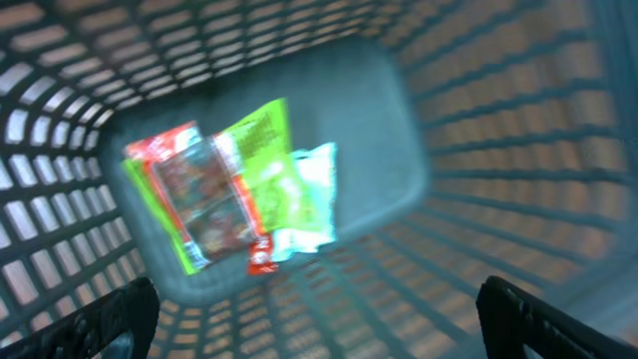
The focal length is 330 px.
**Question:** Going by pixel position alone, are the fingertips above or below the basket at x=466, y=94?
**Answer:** Below.

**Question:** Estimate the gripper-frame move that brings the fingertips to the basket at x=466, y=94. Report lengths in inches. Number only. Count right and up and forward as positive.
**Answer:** 5.8, 0.3, 10.2

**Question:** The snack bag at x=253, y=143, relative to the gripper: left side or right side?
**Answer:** left

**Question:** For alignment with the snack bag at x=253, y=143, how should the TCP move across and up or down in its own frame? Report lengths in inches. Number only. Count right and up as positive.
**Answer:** -2.7, -1.7

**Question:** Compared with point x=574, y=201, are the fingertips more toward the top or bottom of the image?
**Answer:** Bottom.

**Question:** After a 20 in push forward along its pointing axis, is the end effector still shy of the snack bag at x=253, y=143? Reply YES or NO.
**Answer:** NO.

